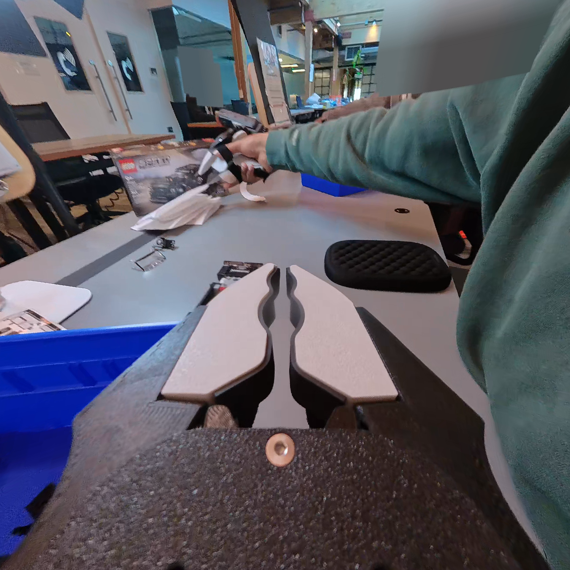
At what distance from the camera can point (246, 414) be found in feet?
0.694

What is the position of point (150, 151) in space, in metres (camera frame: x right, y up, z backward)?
(-0.314, 0.312, -0.561)

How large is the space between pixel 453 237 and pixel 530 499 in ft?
3.509

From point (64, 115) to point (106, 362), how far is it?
5.556 meters

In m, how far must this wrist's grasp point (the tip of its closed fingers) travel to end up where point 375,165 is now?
0.369

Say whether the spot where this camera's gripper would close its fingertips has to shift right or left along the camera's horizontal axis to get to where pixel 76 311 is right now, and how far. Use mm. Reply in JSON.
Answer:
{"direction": "left", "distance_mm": 291}

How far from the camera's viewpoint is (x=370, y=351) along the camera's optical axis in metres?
0.077

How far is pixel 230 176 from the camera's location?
1.952 feet

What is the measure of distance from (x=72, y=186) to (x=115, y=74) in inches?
163.09

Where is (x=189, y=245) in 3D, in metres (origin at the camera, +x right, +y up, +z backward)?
(-0.194, 0.081, -0.487)

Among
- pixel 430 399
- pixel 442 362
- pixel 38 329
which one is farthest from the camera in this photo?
pixel 38 329

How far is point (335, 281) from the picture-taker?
364mm

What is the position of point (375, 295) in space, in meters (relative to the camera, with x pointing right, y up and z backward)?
(0.129, -0.015, -0.339)

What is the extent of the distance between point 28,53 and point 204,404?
697 mm

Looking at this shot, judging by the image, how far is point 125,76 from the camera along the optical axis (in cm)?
441.7

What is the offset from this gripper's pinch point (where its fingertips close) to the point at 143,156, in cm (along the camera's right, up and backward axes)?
(-32.7, 29.1, -41.3)

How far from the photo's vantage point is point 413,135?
353mm

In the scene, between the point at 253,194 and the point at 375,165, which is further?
the point at 253,194

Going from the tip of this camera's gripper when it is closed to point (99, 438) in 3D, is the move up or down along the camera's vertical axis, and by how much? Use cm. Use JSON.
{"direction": "down", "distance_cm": 4.4}

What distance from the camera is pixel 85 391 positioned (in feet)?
0.620

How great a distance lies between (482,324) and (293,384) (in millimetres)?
250

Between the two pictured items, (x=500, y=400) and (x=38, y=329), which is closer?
(x=500, y=400)

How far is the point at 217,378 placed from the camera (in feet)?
0.219

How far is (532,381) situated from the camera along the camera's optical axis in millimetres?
180

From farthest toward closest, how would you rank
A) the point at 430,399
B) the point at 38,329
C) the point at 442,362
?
the point at 38,329
the point at 442,362
the point at 430,399

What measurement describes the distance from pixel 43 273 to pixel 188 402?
537 millimetres

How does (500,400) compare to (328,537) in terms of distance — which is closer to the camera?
(328,537)
